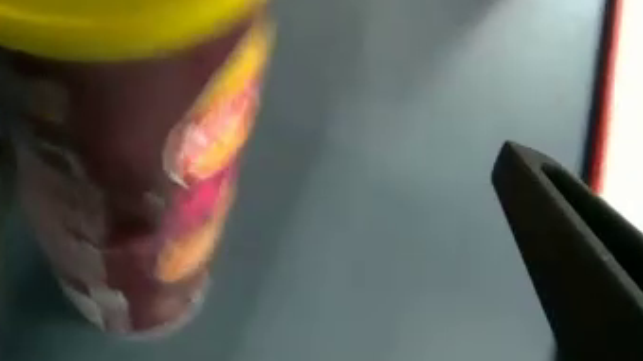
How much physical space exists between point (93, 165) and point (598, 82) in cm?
33.9

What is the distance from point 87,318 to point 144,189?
0.16 metres

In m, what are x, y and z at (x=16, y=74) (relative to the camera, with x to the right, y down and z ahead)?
(-0.050, -0.017, 0.095)

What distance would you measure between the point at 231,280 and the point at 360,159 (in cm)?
9.5

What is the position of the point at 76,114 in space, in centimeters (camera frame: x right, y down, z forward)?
(-4.3, -1.2, 10.4)

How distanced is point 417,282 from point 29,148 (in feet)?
0.71

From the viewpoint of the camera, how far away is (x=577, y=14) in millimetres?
412

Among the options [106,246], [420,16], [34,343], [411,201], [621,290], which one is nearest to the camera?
[621,290]

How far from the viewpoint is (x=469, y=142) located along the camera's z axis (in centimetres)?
34.9

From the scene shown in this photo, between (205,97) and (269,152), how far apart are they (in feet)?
0.68

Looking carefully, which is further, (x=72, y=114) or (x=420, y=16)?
(x=420, y=16)

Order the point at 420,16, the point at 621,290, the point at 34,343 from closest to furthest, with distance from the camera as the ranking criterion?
the point at 621,290, the point at 34,343, the point at 420,16

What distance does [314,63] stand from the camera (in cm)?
35.6

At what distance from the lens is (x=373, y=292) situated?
296 millimetres

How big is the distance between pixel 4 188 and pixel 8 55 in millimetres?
34

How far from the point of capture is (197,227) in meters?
0.17

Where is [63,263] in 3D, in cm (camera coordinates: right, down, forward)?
(-8.2, 2.7, 18.6)

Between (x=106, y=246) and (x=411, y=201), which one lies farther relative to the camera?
(x=411, y=201)

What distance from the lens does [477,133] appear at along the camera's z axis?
35.3cm

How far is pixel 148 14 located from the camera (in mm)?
85

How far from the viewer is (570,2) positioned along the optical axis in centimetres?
41.5

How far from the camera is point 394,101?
35.3cm

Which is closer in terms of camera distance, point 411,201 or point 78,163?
point 78,163
